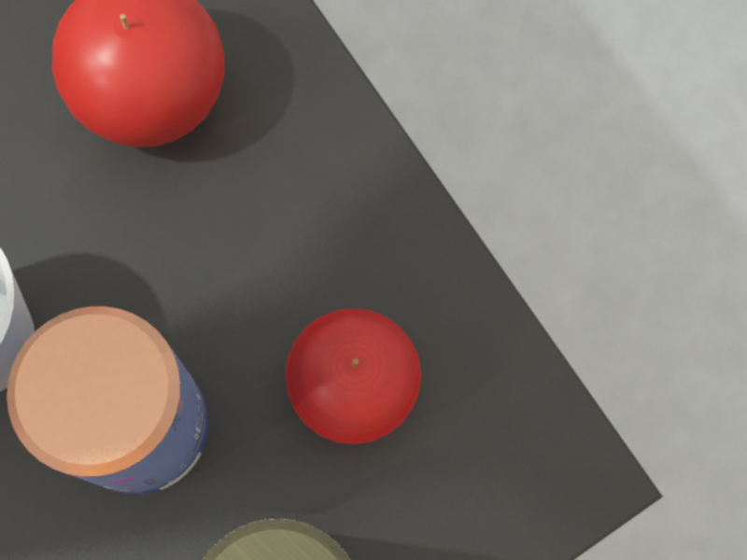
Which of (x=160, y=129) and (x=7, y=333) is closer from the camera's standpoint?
(x=7, y=333)

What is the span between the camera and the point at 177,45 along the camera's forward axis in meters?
0.53

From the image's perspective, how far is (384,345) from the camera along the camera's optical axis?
511mm

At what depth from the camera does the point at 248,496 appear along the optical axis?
0.55 m

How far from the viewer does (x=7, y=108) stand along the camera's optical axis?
0.59m

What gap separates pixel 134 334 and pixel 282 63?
0.709 ft

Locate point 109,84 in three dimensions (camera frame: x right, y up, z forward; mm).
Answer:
(-121, 90, 520)

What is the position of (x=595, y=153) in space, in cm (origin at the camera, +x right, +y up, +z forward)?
(26.2, 14.9, 133.9)

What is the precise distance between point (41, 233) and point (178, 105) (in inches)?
4.07

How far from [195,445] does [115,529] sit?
0.06 m

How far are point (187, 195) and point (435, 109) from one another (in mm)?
796

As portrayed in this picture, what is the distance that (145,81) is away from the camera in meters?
0.52

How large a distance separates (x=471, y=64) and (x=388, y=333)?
0.90 m

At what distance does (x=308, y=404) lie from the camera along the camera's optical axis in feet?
1.68

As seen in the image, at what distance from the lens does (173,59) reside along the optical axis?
524mm

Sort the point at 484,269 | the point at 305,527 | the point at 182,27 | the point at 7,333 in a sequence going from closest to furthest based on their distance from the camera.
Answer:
the point at 305,527 → the point at 7,333 → the point at 182,27 → the point at 484,269

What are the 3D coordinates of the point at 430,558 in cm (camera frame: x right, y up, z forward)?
(2.7, -13.3, 54.2)

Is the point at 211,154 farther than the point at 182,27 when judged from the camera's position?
Yes

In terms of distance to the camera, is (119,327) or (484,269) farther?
(484,269)

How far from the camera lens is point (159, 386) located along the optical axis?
1.426ft

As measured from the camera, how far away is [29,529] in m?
0.54

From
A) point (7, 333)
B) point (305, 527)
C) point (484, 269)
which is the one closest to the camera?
point (305, 527)

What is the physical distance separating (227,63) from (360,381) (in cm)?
19.9
